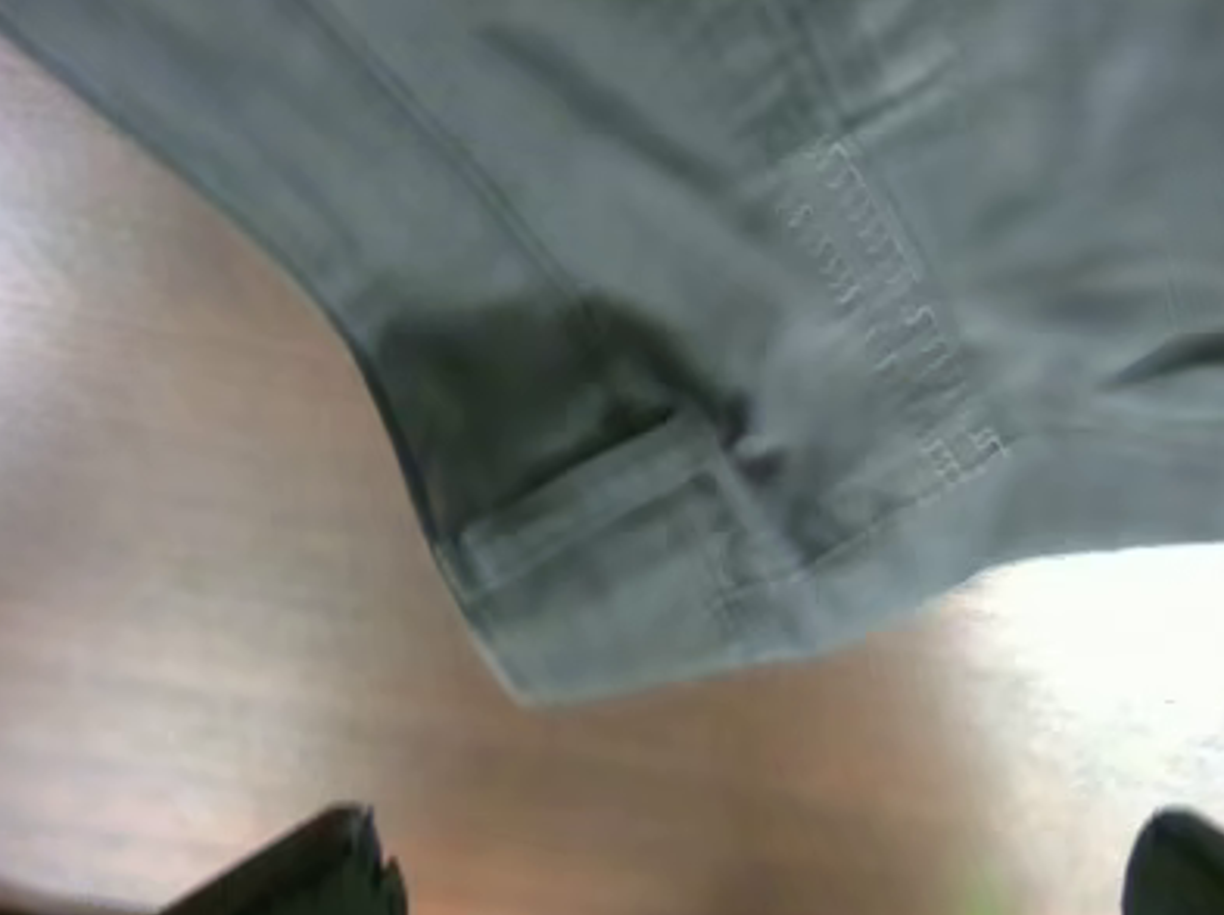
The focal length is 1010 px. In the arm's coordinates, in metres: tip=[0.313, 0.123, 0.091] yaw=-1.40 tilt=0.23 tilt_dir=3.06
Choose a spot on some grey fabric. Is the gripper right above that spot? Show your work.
Grey fabric: at (879, 262)
Spot straight below the gripper: (793, 357)
Gap right in the image ≈ 0.013 m
Gap up in the image ≈ 0.016 m
Image right, in the arm's axes = (cos(yaw), sin(yaw)) = (cos(-1.40), sin(-1.40)) = (0.170, -0.985)
Image up, in the arm's axes = (-sin(yaw), cos(yaw)) = (0.985, 0.170)
Move = gap right × image right + gap up × image up = 0.013 × (0.170, -0.985) + 0.016 × (0.985, 0.170) = (0.018, -0.010) m
Goal = tip + move = (0.313, 0.123) + (0.018, -0.010) = (0.331, 0.113) m
Distance to move = √(0.018² + (-0.010)²) = 0.021 m
Lined up (within 0.02 m)? 0.021 ≥ 0.02, so no
